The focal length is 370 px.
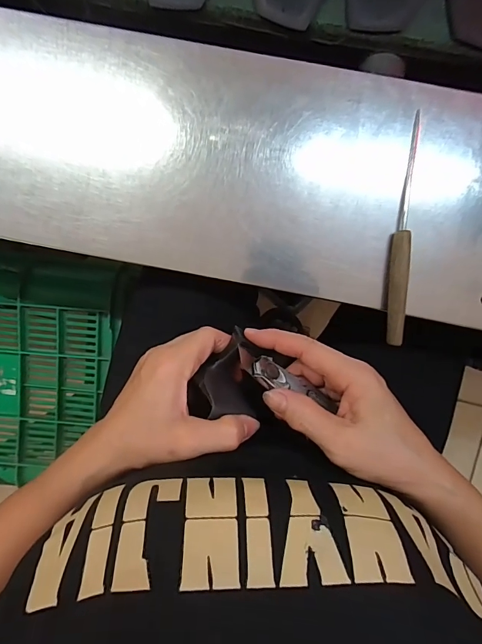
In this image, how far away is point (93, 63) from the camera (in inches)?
12.93

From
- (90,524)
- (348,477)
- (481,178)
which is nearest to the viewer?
(90,524)

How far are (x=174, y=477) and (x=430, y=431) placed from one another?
381 millimetres

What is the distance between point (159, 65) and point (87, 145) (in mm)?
94

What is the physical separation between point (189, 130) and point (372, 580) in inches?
13.67

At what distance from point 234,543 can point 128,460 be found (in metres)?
0.100

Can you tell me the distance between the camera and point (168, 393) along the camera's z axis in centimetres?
26.2

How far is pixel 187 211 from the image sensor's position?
0.347m

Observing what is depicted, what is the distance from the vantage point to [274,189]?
33.6 cm

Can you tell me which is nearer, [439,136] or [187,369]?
[187,369]

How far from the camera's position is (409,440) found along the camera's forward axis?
0.795 feet

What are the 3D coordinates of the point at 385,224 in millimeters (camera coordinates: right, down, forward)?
(130, -88, 337)

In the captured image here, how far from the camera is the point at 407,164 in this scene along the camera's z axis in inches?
12.86

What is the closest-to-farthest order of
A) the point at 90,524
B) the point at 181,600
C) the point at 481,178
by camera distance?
1. the point at 181,600
2. the point at 90,524
3. the point at 481,178

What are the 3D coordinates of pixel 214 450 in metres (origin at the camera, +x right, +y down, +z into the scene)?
(-0.017, 0.084, 0.244)

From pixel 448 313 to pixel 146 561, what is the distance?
0.318 m

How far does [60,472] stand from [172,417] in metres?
0.097

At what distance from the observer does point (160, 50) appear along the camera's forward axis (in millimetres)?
330

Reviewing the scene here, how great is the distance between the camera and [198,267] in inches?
14.15

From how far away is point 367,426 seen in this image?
9.56 inches

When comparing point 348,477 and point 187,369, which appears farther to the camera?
point 187,369

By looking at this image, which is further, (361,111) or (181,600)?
(361,111)

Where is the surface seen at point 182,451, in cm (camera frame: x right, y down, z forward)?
(-3.8, 8.4, 24.4)
